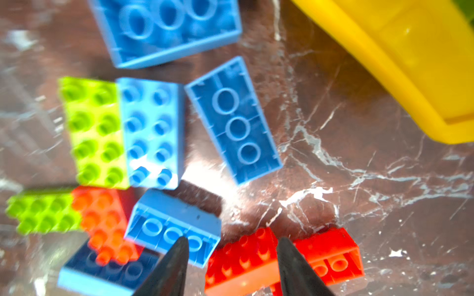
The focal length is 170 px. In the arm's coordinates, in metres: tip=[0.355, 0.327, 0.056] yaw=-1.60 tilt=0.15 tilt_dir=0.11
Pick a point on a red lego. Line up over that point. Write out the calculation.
Red lego: at (104, 207)
Going straight down, the gripper lands at: (233, 195)
Offset right in the picture ≈ -0.091 m
Offset up in the picture ≈ 0.004 m
Picture right, in the arm's axes = (cos(yaw), sin(yaw)) = (cos(-1.60), sin(-1.60)) = (-0.029, -1.000)
Picture up, in the arm's axes = (-sin(yaw), cos(yaw)) = (1.000, -0.029)
Move = offset right × picture right + offset up × picture up = -0.091 × (-0.029, -1.000) + 0.004 × (1.000, -0.029) = (0.007, 0.091) m
Goal = tip + move = (0.355, 0.327) + (0.007, 0.091) = (0.362, 0.418) m
Length of the move = √(0.007² + 0.091²) = 0.091 m
Lined up already (within 0.02 m)? 0.091 ≥ 0.02, so no
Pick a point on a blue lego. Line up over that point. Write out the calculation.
Blue lego: at (152, 101)
Going straight down, the gripper lands at: (233, 195)
Offset right in the picture ≈ -0.045 m
Offset up in the picture ≈ 0.072 m
Picture right, in the arm's axes = (cos(yaw), sin(yaw)) = (cos(-1.60), sin(-1.60)) = (-0.029, -1.000)
Picture up, in the arm's axes = (-sin(yaw), cos(yaw)) = (1.000, -0.029)
Move = offset right × picture right + offset up × picture up = -0.045 × (-0.029, -1.000) + 0.072 × (1.000, -0.029) = (0.073, 0.043) m
Goal = tip + move = (0.355, 0.327) + (0.073, 0.043) = (0.428, 0.370) m
Length of the move = √(0.073² + 0.043²) = 0.085 m
Lined up already (within 0.02 m)? 0.085 ≥ 0.02, so no
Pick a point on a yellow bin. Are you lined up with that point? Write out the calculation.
Yellow bin: at (410, 39)
Going straight down, the gripper lands at: (233, 195)
Offset right in the picture ≈ 0.069 m
Offset up in the picture ≈ 0.095 m
Picture right, in the arm's axes = (cos(yaw), sin(yaw)) = (cos(-1.60), sin(-1.60)) = (-0.029, -1.000)
Picture up, in the arm's axes = (-sin(yaw), cos(yaw)) = (1.000, -0.029)
Move = offset right × picture right + offset up × picture up = 0.069 × (-0.029, -1.000) + 0.095 × (1.000, -0.029) = (0.093, -0.072) m
Goal = tip + move = (0.355, 0.327) + (0.093, -0.072) = (0.448, 0.255) m
Length of the move = √(0.093² + (-0.072)²) = 0.118 m
Lined up (within 0.02 m)? 0.118 ≥ 0.02, so no
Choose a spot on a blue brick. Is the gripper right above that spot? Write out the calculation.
Blue brick: at (221, 94)
Going straight down, the gripper lands at: (233, 195)
Offset right in the picture ≈ -0.007 m
Offset up in the picture ≈ 0.076 m
Picture right, in the arm's axes = (cos(yaw), sin(yaw)) = (cos(-1.60), sin(-1.60)) = (-0.029, -1.000)
Picture up, in the arm's axes = (-sin(yaw), cos(yaw)) = (1.000, -0.029)
Move = offset right × picture right + offset up × picture up = -0.007 × (-0.029, -1.000) + 0.076 × (1.000, -0.029) = (0.076, 0.005) m
Goal = tip + move = (0.355, 0.327) + (0.076, 0.005) = (0.431, 0.332) m
Length of the move = √(0.076² + 0.005²) = 0.076 m
Lined up (within 0.02 m)? 0.076 ≥ 0.02, so no
